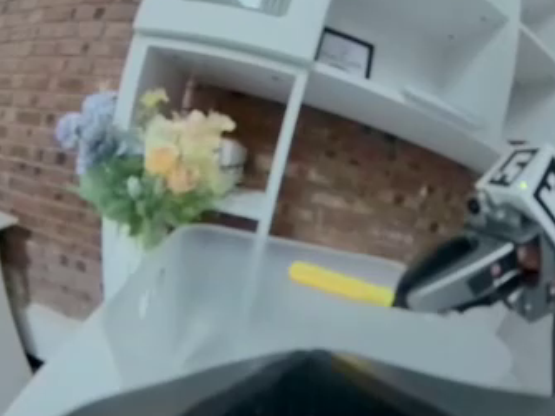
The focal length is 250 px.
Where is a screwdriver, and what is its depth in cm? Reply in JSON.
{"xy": [342, 284], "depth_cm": 21.7}
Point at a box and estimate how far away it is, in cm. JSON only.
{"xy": [171, 284], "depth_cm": 28.8}
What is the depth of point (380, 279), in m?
0.40
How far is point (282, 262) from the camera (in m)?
0.38
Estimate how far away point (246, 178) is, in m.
0.69
